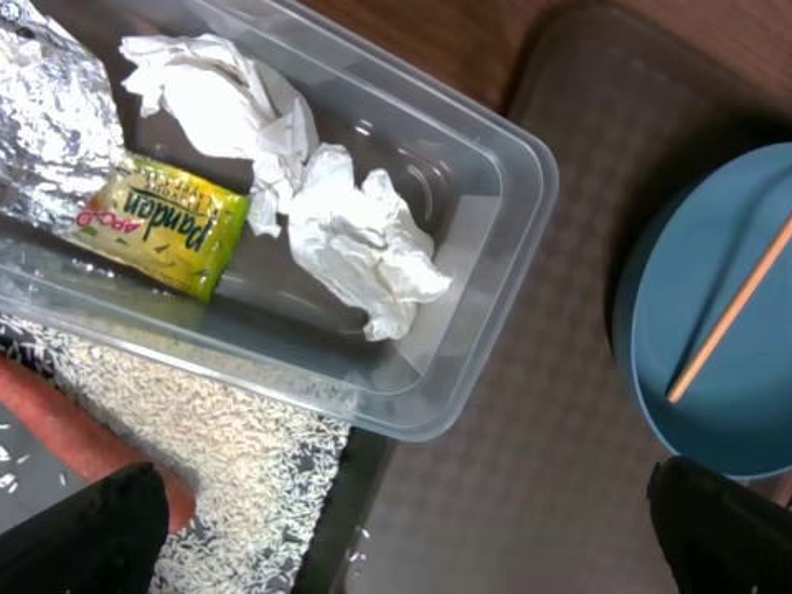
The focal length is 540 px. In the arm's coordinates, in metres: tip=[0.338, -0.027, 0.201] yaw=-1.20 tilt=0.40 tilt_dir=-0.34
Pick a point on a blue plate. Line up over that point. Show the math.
Blue plate: at (781, 393)
Going straight down, the gripper lands at: (303, 302)
Error right in the picture ~ 0.321 m
Error up in the picture ~ -0.072 m
Picture right, in the arm's axes = (cos(yaw), sin(yaw)) = (cos(-1.20), sin(-1.20)) = (0.362, -0.932)
Picture up, in the arm's axes = (-sin(yaw), cos(yaw)) = (0.932, 0.362)
Move = error right * picture right + error up * picture up = 0.321 * (0.362, -0.932) + (-0.072) * (0.932, 0.362) = (0.049, -0.325) m
New position = tip + move = (0.338, -0.027) + (0.049, -0.325) = (0.387, -0.352) m
Distance to move = sqrt(0.049**2 + (-0.325)**2) = 0.329 m
Already lined up (within 0.02 m)? 0.329 >= 0.02, so no
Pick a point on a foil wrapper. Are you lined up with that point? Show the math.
Foil wrapper: at (40, 150)
Going straight down, the gripper lands at: (303, 302)
Error right in the picture ~ -0.117 m
Error up in the picture ~ 0.074 m
Picture right, in the arm's axes = (cos(yaw), sin(yaw)) = (cos(-1.20), sin(-1.20)) = (0.362, -0.932)
Picture up, in the arm's axes = (-sin(yaw), cos(yaw)) = (0.932, 0.362)
Move = error right * picture right + error up * picture up = -0.117 * (0.362, -0.932) + 0.074 * (0.932, 0.362) = (0.027, 0.136) m
New position = tip + move = (0.338, -0.027) + (0.027, 0.136) = (0.365, 0.109) m
Distance to move = sqrt(0.027**2 + 0.136**2) = 0.139 m
Lined up (within 0.02 m)? 0.139 >= 0.02, so no
